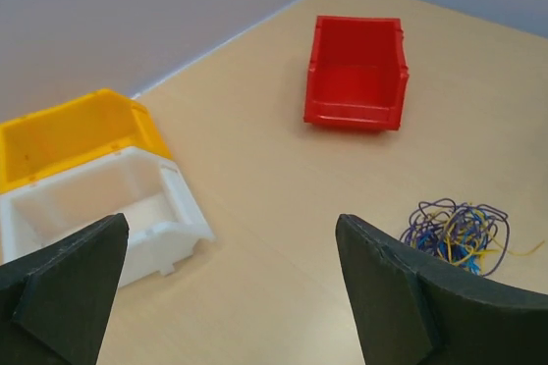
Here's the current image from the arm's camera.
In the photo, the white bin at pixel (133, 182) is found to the left of the gripper.
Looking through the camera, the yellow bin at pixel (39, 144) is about 0.49 m away.
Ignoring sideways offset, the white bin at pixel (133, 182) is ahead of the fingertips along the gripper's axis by 0.19 m.
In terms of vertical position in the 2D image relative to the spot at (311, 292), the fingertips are further up.
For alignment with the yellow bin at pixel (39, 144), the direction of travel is left.
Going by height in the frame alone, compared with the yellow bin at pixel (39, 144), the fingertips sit lower.
